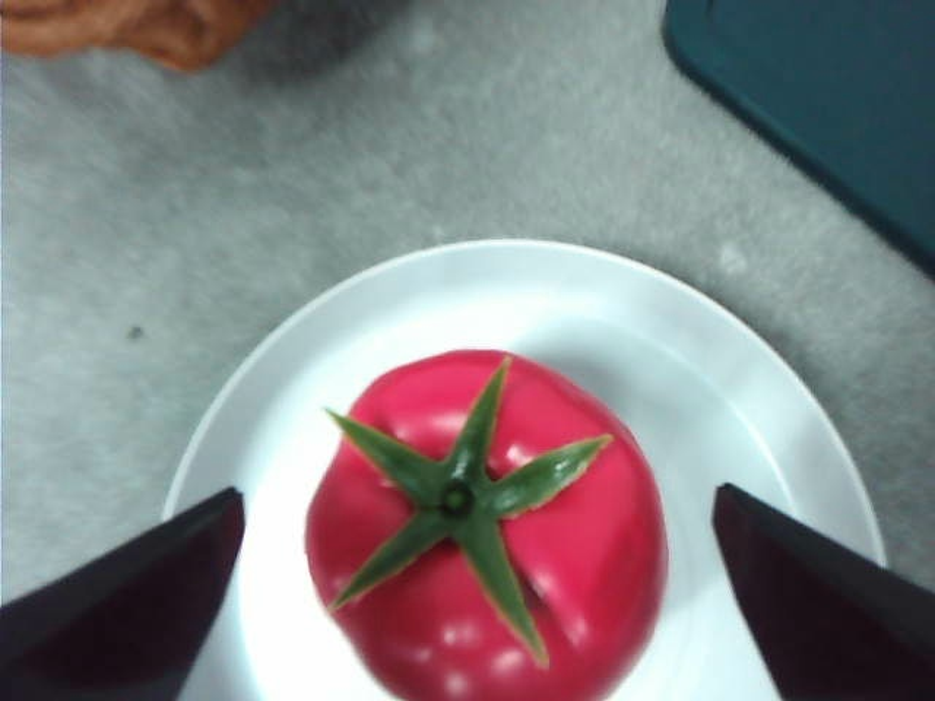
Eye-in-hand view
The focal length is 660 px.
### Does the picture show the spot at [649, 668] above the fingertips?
no

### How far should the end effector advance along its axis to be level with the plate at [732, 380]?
59 mm

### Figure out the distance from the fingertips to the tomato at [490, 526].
4 mm

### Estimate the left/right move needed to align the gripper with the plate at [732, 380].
right 67 mm

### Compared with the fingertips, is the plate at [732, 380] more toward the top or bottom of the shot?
top

